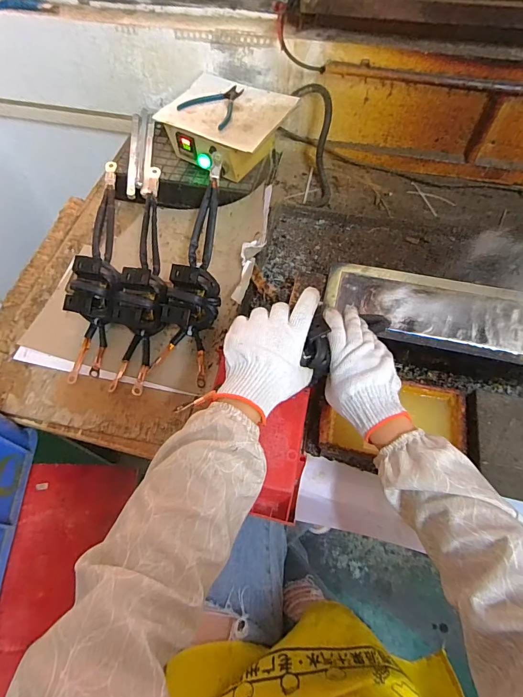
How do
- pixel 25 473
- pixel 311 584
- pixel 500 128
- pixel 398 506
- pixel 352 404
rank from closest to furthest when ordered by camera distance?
pixel 398 506, pixel 352 404, pixel 311 584, pixel 25 473, pixel 500 128

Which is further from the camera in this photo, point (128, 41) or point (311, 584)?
point (128, 41)

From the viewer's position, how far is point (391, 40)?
74.2cm

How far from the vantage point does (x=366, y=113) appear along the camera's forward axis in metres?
0.852

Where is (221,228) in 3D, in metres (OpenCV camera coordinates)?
(-0.086, -0.260, 0.821)

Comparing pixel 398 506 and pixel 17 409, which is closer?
pixel 398 506

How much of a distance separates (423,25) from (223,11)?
0.414 meters

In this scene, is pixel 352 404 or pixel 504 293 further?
pixel 504 293

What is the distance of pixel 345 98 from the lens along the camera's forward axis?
2.736 ft

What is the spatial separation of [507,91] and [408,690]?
1011mm

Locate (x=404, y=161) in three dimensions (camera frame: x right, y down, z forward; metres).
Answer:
(0.341, -0.446, 0.909)

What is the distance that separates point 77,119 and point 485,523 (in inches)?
51.54

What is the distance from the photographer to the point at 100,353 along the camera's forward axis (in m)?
0.705

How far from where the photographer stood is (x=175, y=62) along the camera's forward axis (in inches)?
33.61

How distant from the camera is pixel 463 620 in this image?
30.6cm

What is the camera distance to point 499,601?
0.292 metres

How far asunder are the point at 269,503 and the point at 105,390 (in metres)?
0.357

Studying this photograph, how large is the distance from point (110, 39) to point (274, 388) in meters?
0.931

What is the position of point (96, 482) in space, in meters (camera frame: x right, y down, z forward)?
(-0.286, 0.232, 0.658)

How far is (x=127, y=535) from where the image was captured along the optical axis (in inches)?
11.63

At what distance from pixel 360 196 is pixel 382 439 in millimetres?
653

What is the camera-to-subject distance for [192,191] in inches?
33.37

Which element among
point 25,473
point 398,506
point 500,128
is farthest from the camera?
point 500,128
